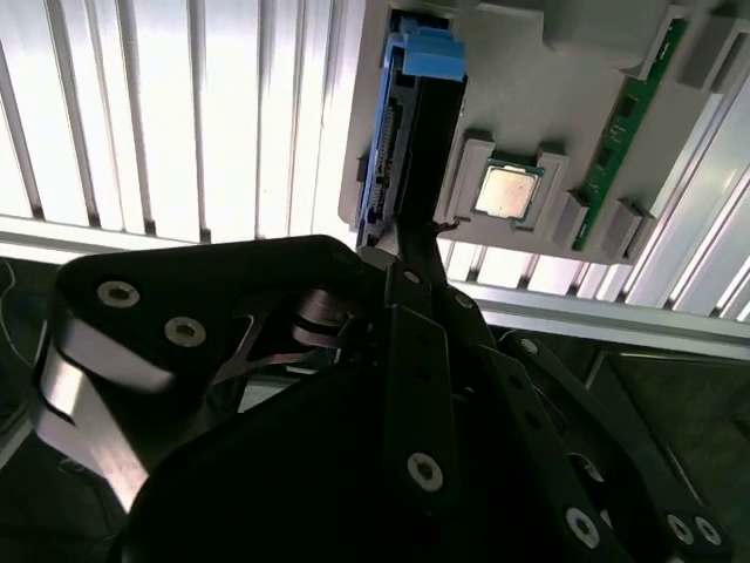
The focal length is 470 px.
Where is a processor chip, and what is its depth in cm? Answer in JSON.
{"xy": [506, 191], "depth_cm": 28.9}
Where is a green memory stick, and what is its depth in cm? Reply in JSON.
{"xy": [639, 106], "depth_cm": 25.1}
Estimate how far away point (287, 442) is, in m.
0.068
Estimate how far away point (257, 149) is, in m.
0.299
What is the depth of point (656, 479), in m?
0.088
